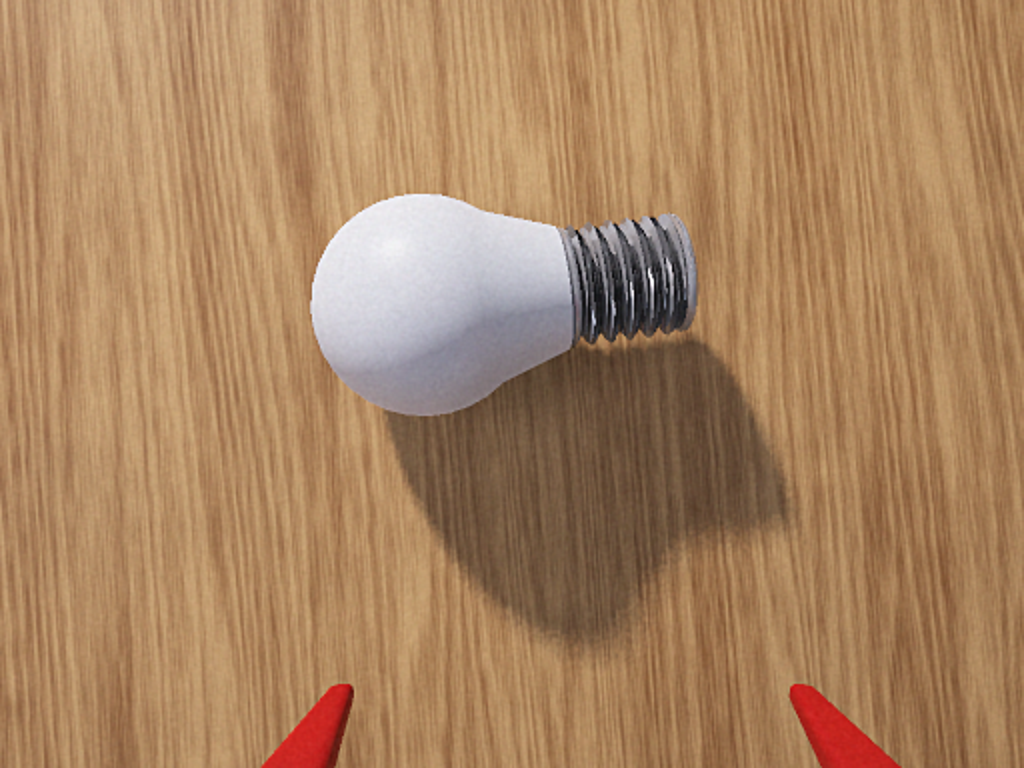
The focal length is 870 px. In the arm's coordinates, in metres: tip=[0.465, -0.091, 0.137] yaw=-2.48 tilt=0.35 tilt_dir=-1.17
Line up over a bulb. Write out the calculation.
Bulb: at (487, 297)
Going straight down, the gripper lands at: (535, 622)
Error right in the image ≈ -0.014 m
Error up in the image ≈ 0.069 m
Image right, in the arm's axes = (cos(yaw), sin(yaw)) = (cos(-2.48), sin(-2.48)) = (-0.789, -0.614)
Image up, in the arm's axes = (-sin(yaw), cos(yaw)) = (0.614, -0.789)
Move = error right × image right + error up × image up = -0.014 × (-0.789, -0.614) + 0.069 × (0.614, -0.789) = (0.053, -0.046) m
Goal = tip + move = (0.465, -0.091) + (0.053, -0.046) = (0.518, -0.137) m
Distance to move = √(0.053² + (-0.046)²) = 0.070 m
Lined up already (within 0.02 m)? 0.070 ≥ 0.02, so no
